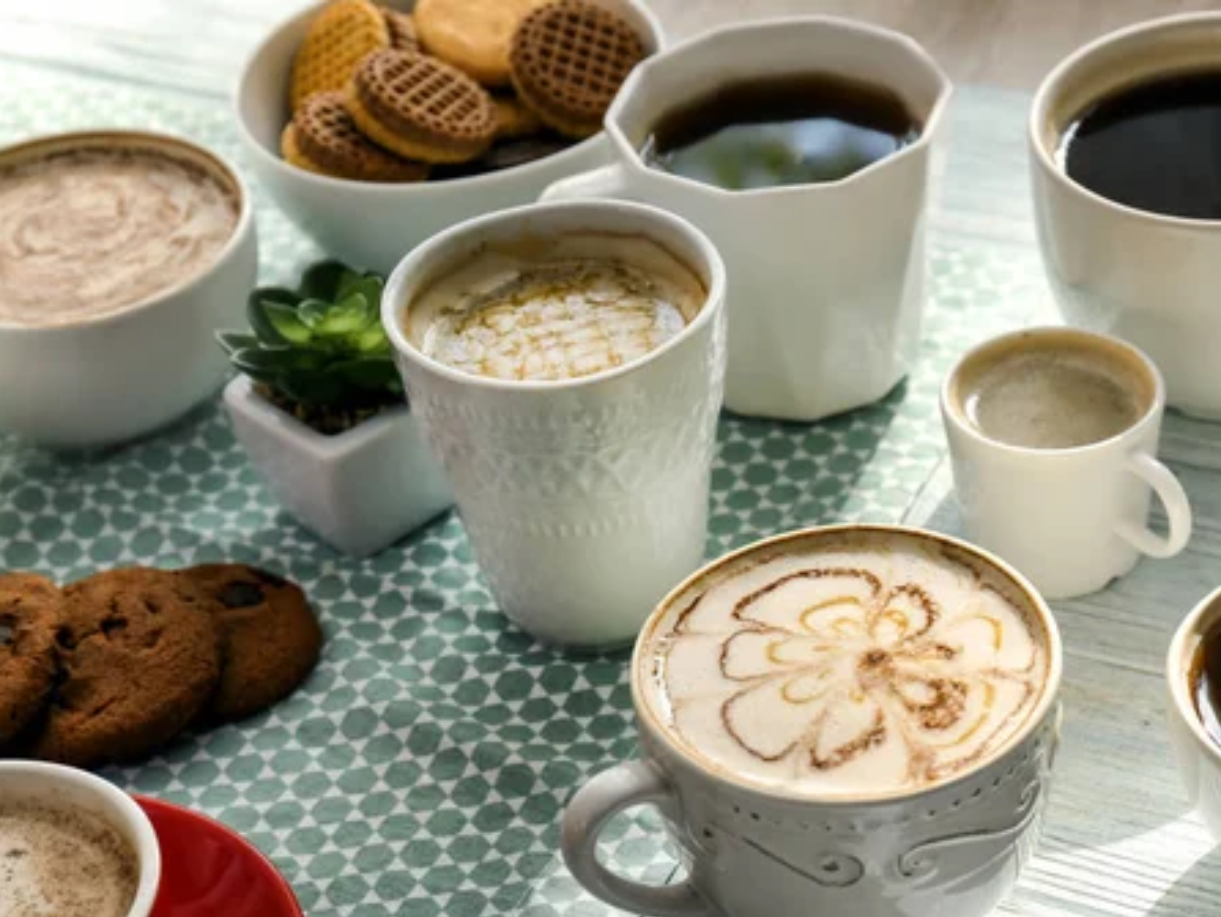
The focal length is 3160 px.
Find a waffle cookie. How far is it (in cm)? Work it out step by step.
Pixel: (420, 108)
Edges: (351, 80), (494, 135)
Size in pixels = √((494 - 351)² + (135 - 80)²) = 153 px
Physical size ≈ 4.6 cm
Distance = focal length · physical size / size in pixels = 3160 · 4.6 / 153 = 95.0 cm
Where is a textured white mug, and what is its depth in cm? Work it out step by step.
Pixel: (828, 844)
Edges: (565, 849), (1041, 800)
Size in pixels = √((1041 - 565)² + (849 - 800)²) = 479 px
Physical size ≈ 10.9 cm
Distance = focal length · physical size / size in pixels = 3160 · 10.9 / 479 = 71.9 cm
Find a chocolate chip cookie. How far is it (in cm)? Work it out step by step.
Pixel: (130, 666)
Edges: (78, 762), (179, 578)
Size in pixels = √((179 - 78)² + (762 - 578)²) = 210 px
Physical size ≈ 5.5 cm
Distance = focal length · physical size / size in pixels = 3160 · 5.5 / 210 = 82.8 cm
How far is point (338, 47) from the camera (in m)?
0.992
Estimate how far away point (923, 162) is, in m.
0.880
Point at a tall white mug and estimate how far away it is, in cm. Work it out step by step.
Pixel: (579, 439)
Edges: (540, 209), (600, 647)
Size in pixels = √((600 - 540)² + (647 - 209)²) = 442 px
Physical size ≈ 11.6 cm
Distance = focal length · physical size / size in pixels = 3160 · 11.6 / 442 = 82.9 cm
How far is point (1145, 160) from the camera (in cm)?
88.2
